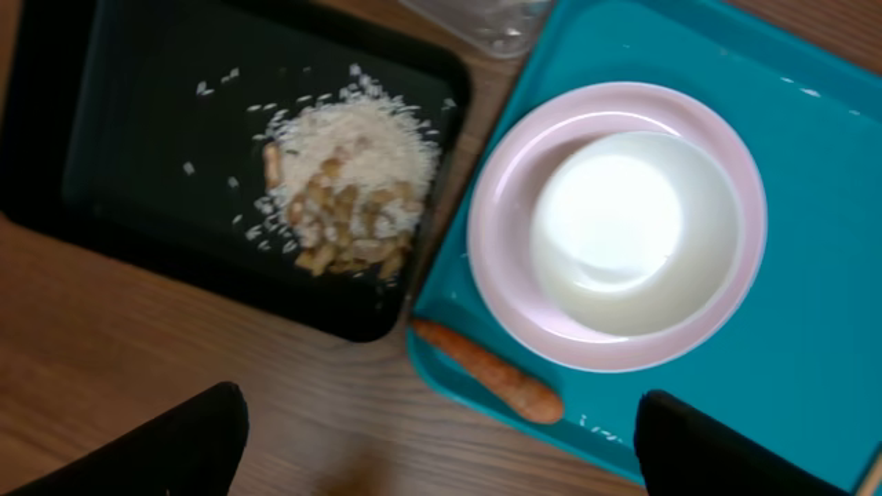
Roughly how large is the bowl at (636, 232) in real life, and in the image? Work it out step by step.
True size ≈ 13.7 cm
Opposite edges: (531, 233), (742, 233)
Size in the image = 742 − 531 = 211 px
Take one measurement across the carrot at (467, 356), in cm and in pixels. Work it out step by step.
True size ≈ 11.9 cm
Opposite edges: (414, 321), (560, 418)
Size in the image = √((560 − 414)² + (418 − 321)²) = 175 px
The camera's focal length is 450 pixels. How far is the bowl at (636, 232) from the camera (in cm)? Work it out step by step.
Distance from the camera = focal length × true size ÷ size in the image = 450 × 13.7 ÷ 211 = 29.2 cm
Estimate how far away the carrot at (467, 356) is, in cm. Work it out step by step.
Distance from the camera = focal length × true size ÷ size in the image = 450 × 11.9 ÷ 175 = 30.6 cm
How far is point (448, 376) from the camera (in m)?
0.318
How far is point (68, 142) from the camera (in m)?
0.306
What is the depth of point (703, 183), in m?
0.293
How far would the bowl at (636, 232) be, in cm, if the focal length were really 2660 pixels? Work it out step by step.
Distance from the camera = focal length × true size ÷ size in the image = 2660 × 13.7 ÷ 211 = 172.7 cm
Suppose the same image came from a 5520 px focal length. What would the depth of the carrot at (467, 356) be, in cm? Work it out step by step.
Distance from the camera = focal length × true size ÷ size in the image = 5520 × 11.9 ÷ 175 = 375.4 cm
